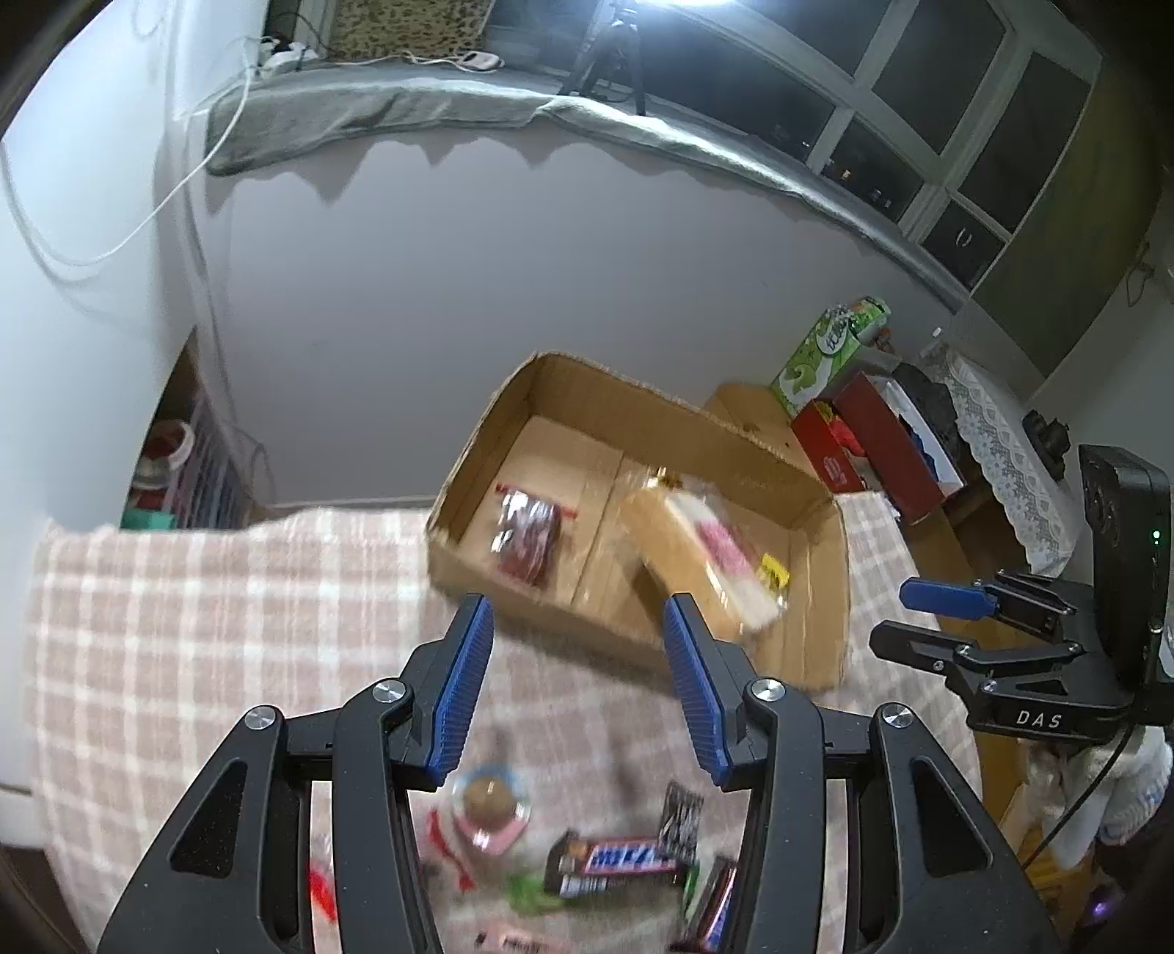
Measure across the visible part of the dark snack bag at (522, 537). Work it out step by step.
Real size: about 3.4 cm
Opposite edges: (498, 530), (556, 547)
Apparent size = sqrt((556 - 498)^2 + (547 - 530)^2) = 60 px
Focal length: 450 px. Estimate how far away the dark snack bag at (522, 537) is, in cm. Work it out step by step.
Distance from the camera = focal length * real size / apparent size = 450 * 3.4 / 60 = 25.5 cm
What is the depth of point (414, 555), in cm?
26.0
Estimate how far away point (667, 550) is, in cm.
24.3
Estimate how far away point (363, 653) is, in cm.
21.7
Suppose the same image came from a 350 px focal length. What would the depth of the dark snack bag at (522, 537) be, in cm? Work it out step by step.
Distance from the camera = focal length * real size / apparent size = 350 * 3.4 / 60 = 19.8 cm
